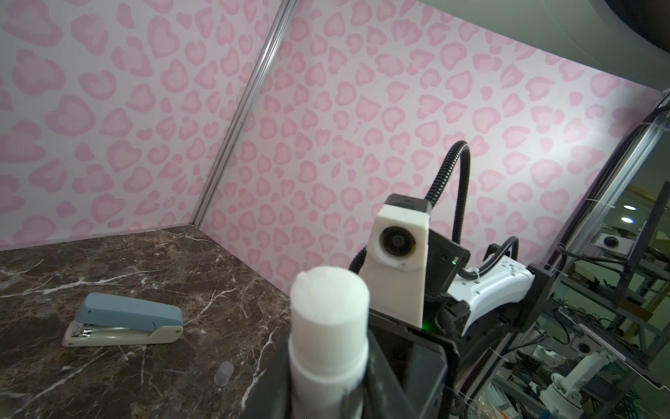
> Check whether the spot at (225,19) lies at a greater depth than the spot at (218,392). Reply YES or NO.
YES.
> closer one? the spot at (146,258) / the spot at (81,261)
spot at (81,261)
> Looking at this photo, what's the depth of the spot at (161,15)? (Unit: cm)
49.3
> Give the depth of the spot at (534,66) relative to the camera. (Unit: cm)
63.8
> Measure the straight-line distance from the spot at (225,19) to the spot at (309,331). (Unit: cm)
79.4
